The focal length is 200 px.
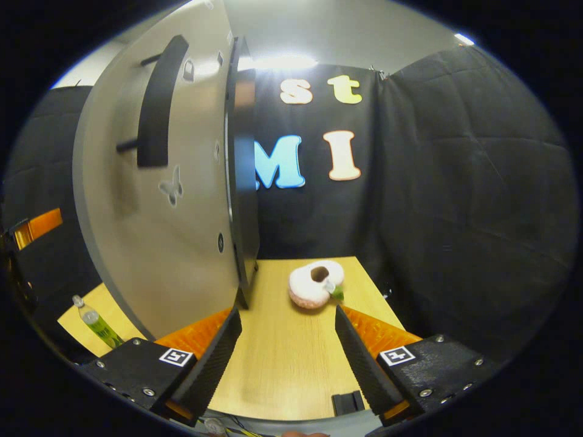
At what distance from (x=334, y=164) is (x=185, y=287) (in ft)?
2.99

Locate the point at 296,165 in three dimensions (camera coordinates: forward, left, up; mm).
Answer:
(940, -27, 301)

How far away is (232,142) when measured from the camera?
36.8 cm

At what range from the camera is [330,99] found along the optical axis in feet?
2.98

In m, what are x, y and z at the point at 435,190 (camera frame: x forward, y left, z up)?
(0.632, -0.589, 0.133)

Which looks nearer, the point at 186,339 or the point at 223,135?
the point at 186,339

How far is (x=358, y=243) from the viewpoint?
38.15 inches

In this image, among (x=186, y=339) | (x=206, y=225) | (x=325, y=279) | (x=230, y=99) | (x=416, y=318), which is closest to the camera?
(x=186, y=339)

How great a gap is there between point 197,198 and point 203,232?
0.189ft

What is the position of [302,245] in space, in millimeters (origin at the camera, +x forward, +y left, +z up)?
(963, -54, -153)

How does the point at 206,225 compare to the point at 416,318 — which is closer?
the point at 206,225

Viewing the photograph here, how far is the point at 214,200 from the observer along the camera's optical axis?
0.32 m

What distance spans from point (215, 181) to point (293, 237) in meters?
0.67

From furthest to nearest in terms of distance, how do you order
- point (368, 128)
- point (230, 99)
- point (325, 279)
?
point (368, 128) > point (325, 279) > point (230, 99)

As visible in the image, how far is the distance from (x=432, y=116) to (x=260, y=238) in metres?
1.07

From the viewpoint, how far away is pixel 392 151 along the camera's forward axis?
33.14 inches

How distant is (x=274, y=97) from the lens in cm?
92.1

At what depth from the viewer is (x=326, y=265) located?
564 millimetres

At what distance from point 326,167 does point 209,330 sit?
0.94 metres

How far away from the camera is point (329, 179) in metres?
0.94

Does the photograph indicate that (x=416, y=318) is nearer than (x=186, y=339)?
No

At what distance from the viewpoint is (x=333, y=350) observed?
0.35 m

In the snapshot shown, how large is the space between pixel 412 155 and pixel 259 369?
103.2cm
